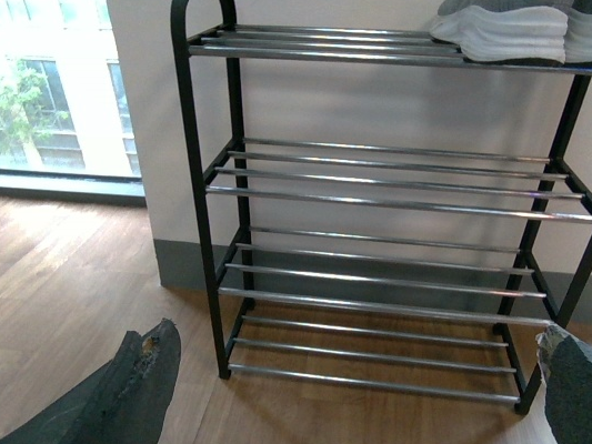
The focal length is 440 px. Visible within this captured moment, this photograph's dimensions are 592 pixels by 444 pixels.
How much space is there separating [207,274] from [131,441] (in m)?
0.55

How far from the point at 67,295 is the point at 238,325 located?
41.0 centimetres

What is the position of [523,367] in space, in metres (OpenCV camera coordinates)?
(0.390, 0.250, 0.727)

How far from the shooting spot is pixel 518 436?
2.037 ft

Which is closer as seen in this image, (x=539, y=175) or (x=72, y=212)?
(x=539, y=175)

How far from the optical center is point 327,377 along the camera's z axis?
0.71 metres

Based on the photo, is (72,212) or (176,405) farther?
(72,212)

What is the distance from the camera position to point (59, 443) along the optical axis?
0.209ft

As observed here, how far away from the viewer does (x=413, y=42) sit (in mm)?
456

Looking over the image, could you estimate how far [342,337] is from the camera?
79.7cm

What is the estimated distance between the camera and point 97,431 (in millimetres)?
69

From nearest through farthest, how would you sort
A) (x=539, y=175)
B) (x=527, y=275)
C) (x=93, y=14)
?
(x=539, y=175) → (x=527, y=275) → (x=93, y=14)

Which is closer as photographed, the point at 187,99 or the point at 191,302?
the point at 187,99

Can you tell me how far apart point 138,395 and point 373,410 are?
65.9 cm

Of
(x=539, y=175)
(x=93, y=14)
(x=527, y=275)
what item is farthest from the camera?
(x=93, y=14)

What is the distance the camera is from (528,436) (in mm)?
619

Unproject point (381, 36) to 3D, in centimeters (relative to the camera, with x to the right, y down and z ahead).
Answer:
(9.2, -19.8, 47.8)

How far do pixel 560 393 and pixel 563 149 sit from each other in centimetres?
61.7

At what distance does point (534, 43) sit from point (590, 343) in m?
0.63

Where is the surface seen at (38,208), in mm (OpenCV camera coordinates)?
(-751, -39, 1324)

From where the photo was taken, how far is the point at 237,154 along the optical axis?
0.62 metres

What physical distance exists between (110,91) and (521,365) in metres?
1.22

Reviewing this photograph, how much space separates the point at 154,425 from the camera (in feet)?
0.29
